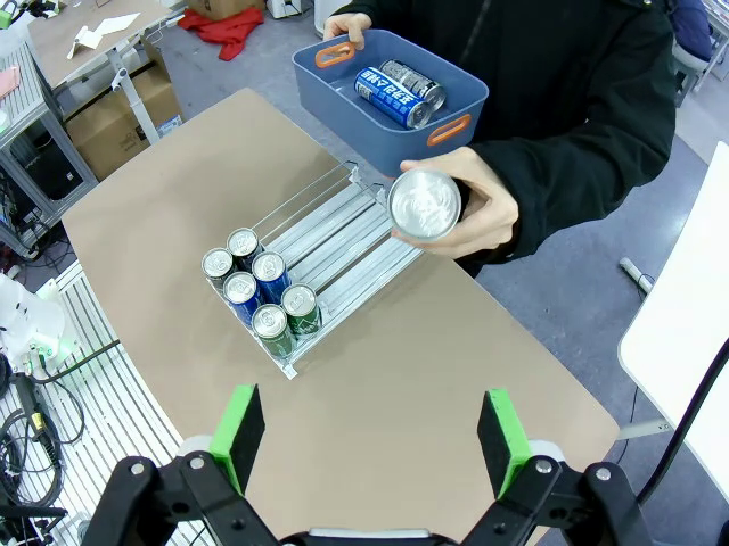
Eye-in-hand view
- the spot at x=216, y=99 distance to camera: 84.8 inches.
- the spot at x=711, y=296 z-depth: 30.6 inches.
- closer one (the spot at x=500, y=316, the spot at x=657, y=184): The spot at x=500, y=316.
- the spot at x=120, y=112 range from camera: 65.1 inches.
